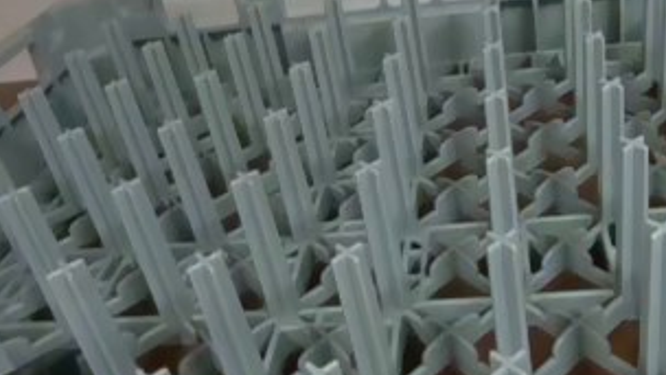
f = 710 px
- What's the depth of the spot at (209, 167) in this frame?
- approx. 0.467 m
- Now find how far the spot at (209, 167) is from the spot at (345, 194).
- approx. 0.098 m
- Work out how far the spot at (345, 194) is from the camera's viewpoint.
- approx. 0.421 m
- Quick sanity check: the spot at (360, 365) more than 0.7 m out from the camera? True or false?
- false
